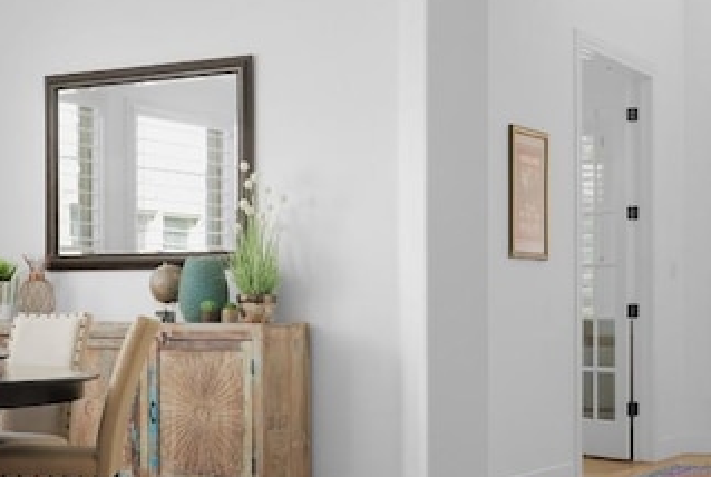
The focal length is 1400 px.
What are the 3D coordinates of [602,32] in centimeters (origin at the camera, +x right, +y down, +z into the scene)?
(129, -107, 726)

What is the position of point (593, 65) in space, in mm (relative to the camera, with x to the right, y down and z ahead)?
(1352, -979, 7897)

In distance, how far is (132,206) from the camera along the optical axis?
6.92 m

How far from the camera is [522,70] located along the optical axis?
6.45 meters

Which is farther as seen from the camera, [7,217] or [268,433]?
[7,217]

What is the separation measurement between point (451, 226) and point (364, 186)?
0.58 m

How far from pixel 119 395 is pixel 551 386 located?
253 centimetres

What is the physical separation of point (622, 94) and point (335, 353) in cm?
271

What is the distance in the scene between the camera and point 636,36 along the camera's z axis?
303 inches

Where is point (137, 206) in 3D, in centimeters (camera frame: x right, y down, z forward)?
(-106, -16, 691)

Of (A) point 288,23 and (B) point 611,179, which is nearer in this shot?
(A) point 288,23

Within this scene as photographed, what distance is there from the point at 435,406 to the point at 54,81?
2761 mm

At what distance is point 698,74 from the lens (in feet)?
27.5

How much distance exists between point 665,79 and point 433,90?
2.79 m

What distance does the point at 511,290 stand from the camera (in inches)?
249

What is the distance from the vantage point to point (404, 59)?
6.02 meters

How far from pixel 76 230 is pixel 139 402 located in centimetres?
120

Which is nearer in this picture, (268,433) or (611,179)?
(268,433)

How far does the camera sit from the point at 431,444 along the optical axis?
18.8 ft

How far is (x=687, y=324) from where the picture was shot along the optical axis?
826 cm

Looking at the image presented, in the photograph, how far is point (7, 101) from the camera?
24.3ft
